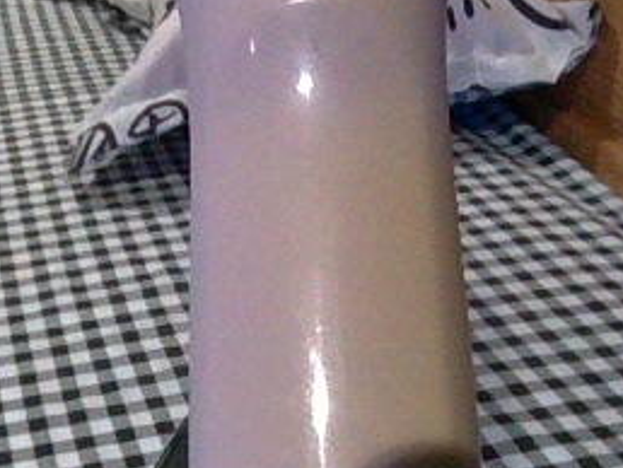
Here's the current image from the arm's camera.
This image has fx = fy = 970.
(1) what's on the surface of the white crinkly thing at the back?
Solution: bold dark markings
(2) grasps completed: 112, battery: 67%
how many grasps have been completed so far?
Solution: 112 grasps have been completed.
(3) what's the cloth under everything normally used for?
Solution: it looks like a tablecloth, which is normally used to cover and protect a table.
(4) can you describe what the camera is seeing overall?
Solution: a smooth, shiny, pale lilac-to-beige cylindrical object fills the middle of the view. behind it is a crinkly white item with dark markings, all over a black and white checked cloth. there's a bit of brown in the upper right corner.
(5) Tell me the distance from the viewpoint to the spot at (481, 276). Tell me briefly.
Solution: 640 mm, roughly.
